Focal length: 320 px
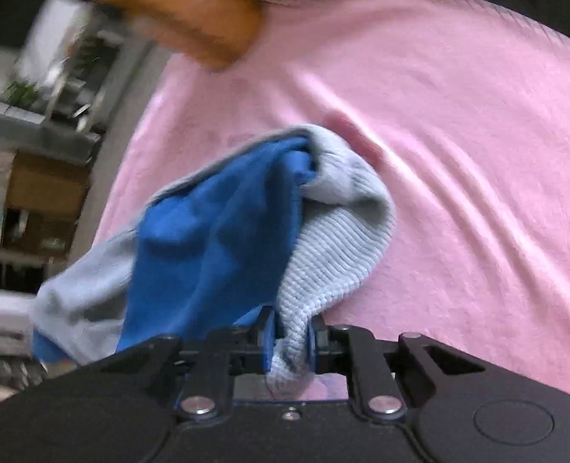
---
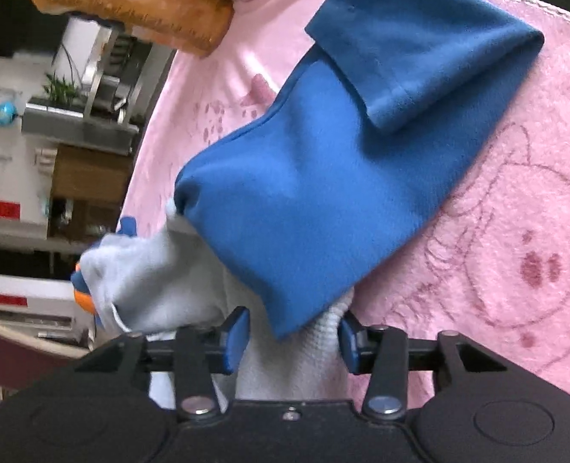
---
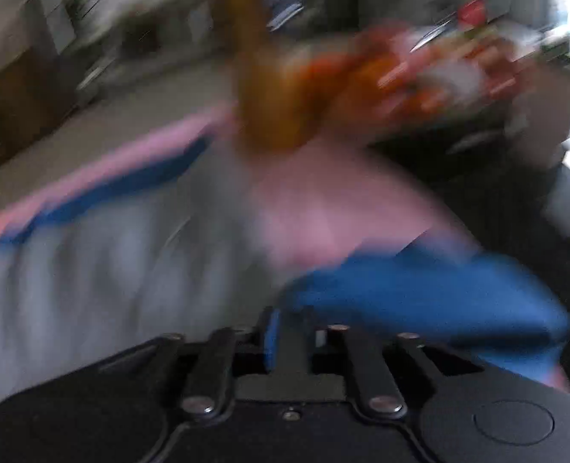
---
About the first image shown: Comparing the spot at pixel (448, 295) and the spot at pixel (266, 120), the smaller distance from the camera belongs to the spot at pixel (448, 295).
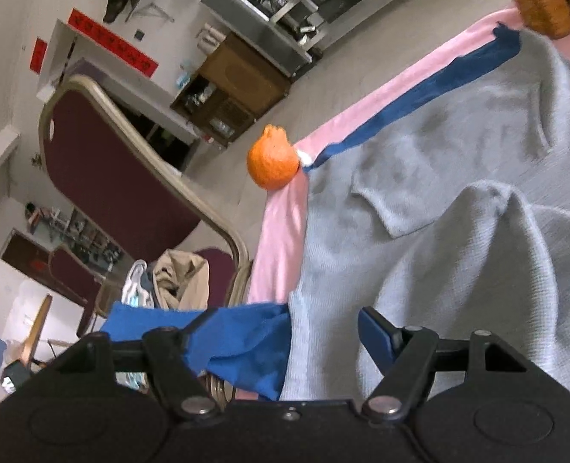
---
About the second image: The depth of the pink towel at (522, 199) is 4 in.
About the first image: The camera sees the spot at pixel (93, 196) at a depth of 70 in.
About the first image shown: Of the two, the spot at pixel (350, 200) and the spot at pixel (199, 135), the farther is the spot at pixel (199, 135).
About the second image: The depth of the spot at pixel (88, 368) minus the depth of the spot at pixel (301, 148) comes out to -3 in.
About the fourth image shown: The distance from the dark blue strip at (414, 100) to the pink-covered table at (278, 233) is 12 in.
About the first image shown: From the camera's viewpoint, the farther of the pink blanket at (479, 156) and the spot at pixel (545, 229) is the pink blanket at (479, 156).
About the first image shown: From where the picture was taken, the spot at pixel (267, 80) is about 9 in away.
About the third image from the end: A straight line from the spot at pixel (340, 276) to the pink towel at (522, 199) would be 3 in long.
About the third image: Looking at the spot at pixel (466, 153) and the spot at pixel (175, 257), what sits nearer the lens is the spot at pixel (175, 257).
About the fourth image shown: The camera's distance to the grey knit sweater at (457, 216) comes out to 9 in.
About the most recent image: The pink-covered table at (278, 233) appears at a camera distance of 20 in.
